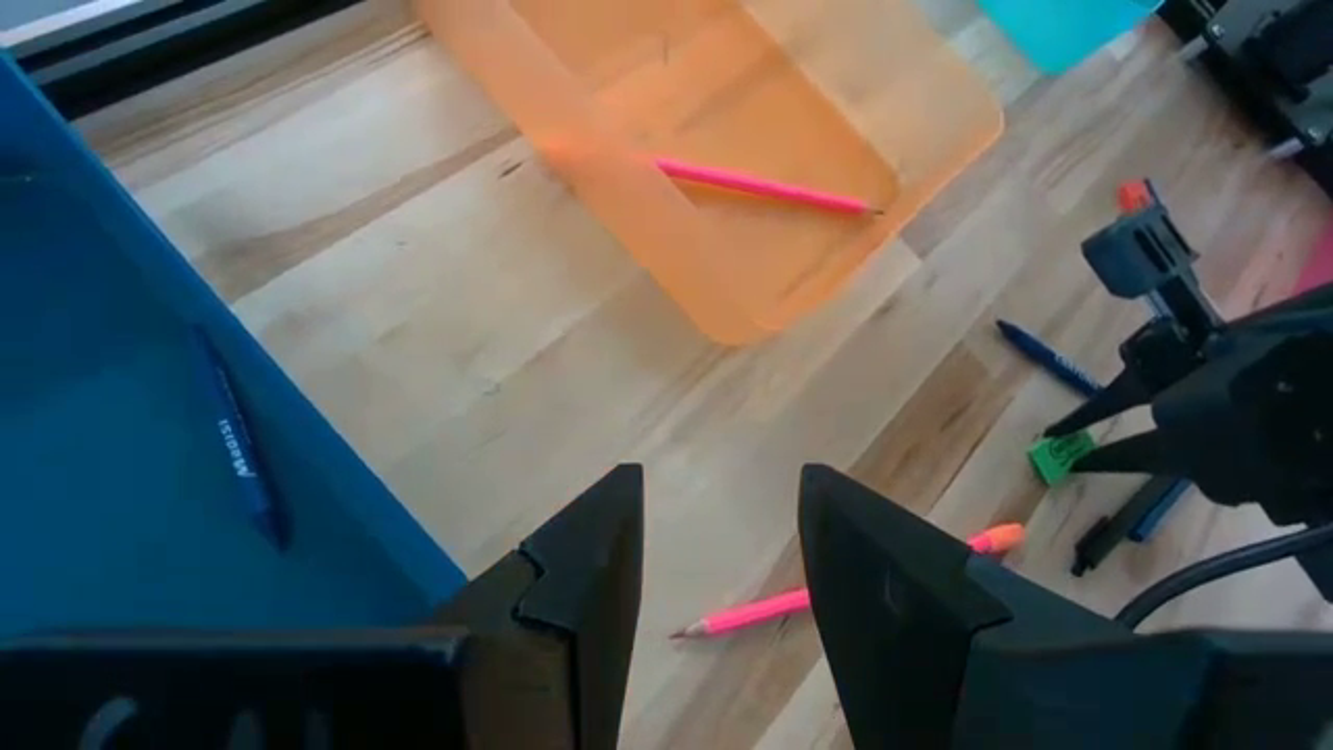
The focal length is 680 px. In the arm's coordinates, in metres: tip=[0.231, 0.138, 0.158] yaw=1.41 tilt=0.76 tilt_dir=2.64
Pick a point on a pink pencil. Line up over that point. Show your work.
Pink pencil: at (705, 176)
Spot straight below the gripper: (561, 577)
Gap right in the image ≈ 0.059 m
Gap up in the image ≈ 0.197 m
Image right, in the arm's axes = (cos(yaw), sin(yaw)) = (cos(1.41), sin(1.41)) = (0.160, 0.987)
Image up, in the arm's axes = (-sin(yaw), cos(yaw)) = (-0.987, 0.160)
Move = gap right × image right + gap up × image up = 0.059 × (0.160, 0.987) + 0.197 × (-0.987, 0.160) = (-0.185, 0.090) m
New position = tip + move = (0.231, 0.138) + (-0.185, 0.090) = (0.046, 0.228) m
Distance to move = √((-0.185)² + 0.090²) = 0.206 m
Lined up to begin with (within 0.02 m)? 0.206 ≥ 0.02, so no
